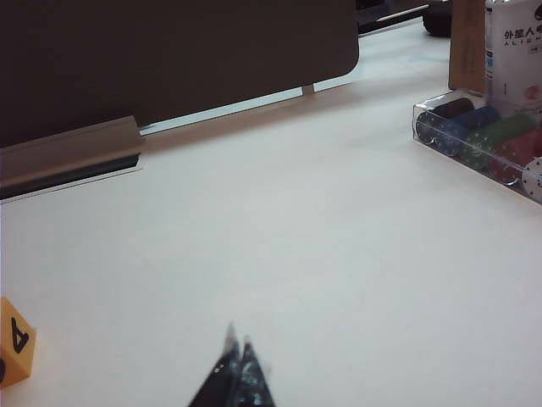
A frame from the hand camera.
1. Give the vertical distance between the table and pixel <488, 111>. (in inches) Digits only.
1.5
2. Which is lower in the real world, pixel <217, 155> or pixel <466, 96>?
pixel <217, 155>
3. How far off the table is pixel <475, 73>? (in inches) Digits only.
1.3
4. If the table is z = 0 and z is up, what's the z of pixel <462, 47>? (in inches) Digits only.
2.6
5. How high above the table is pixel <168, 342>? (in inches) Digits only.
0.0
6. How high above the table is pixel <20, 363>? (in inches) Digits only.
0.7
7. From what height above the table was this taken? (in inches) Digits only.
9.7
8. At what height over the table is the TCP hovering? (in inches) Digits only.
6.5
